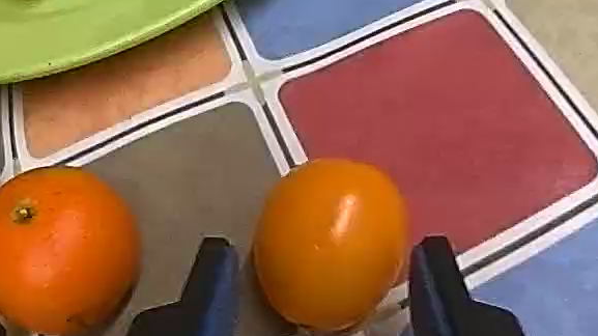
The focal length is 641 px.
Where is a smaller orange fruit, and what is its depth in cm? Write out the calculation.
Pixel: (331, 243)
Edge pixels: (308, 330), (353, 160)
Apparent span = √((353 - 308)² + (330 - 160)²) = 176 px
Actual span ≈ 3.7 cm
Depth = focal length · actual span / apparent span = 641 · 3.7 / 176 = 13.5 cm
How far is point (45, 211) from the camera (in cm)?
12.8
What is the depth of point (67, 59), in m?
0.172
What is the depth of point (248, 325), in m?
0.139
